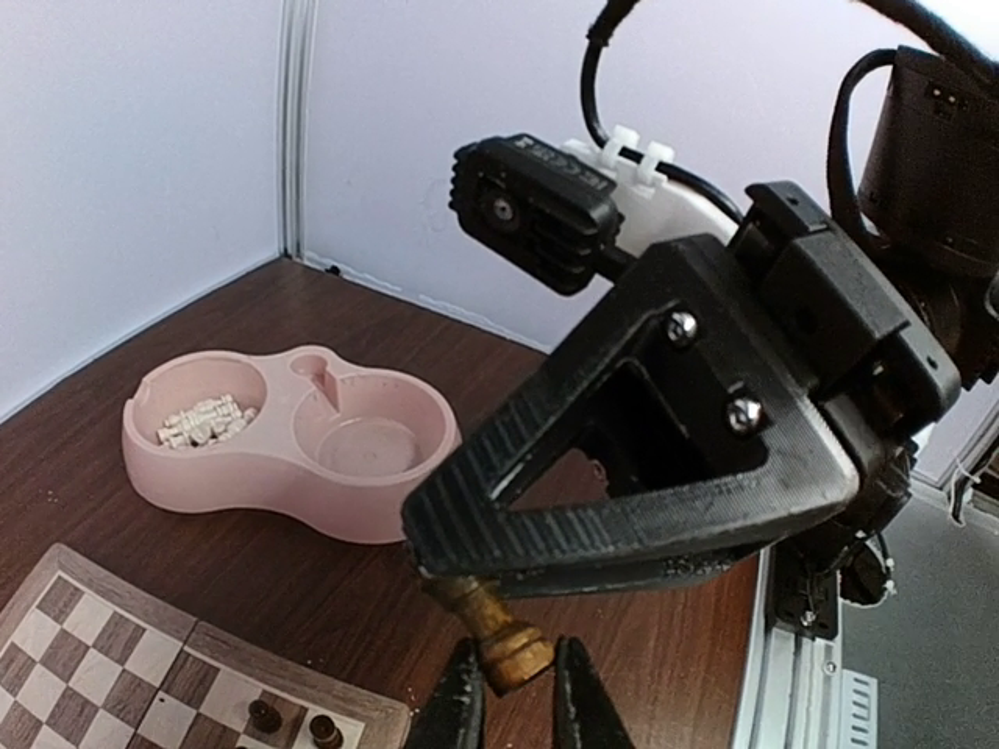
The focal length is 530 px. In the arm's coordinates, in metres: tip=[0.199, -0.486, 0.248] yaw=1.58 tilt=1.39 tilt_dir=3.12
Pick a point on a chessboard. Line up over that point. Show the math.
Chessboard: at (105, 667)
Going straight down, the gripper lands at: (519, 662)
Gap right in the picture ≈ -0.221 m
Gap up in the picture ≈ 0.038 m
Picture right, in the arm's axes = (cos(yaw), sin(yaw)) = (cos(1.58), sin(1.58)) = (-0.009, 1.000)
Picture up, in the arm's axes = (-sin(yaw), cos(yaw)) = (-1.000, -0.009)
Move = gap right * picture right + gap up * picture up = -0.221 * (-0.009, 1.000) + 0.038 * (-1.000, -0.009) = (-0.036, -0.221) m
New position = tip + move = (0.199, -0.486) + (-0.036, -0.221) = (0.163, -0.707) m
Distance to move = sqrt((-0.036)^2 + (-0.221)^2) = 0.224 m
Already lined up (within 0.02 m)? 0.224 >= 0.02, so no
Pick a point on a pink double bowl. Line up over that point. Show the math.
Pink double bowl: at (345, 437)
Going straight down, the gripper lands at: (519, 662)
Gap right in the picture ≈ -0.118 m
Gap up in the picture ≈ 0.289 m
Picture right, in the arm's axes = (cos(yaw), sin(yaw)) = (cos(1.58), sin(1.58)) = (-0.009, 1.000)
Picture up, in the arm's axes = (-sin(yaw), cos(yaw)) = (-1.000, -0.009)
Move = gap right * picture right + gap up * picture up = -0.118 * (-0.009, 1.000) + 0.289 * (-1.000, -0.009) = (-0.288, -0.121) m
New position = tip + move = (0.199, -0.486) + (-0.288, -0.121) = (-0.089, -0.607) m
Distance to move = sqrt((-0.288)^2 + (-0.121)^2) = 0.312 m
Already lined up (within 0.02 m)? 0.312 >= 0.02, so no
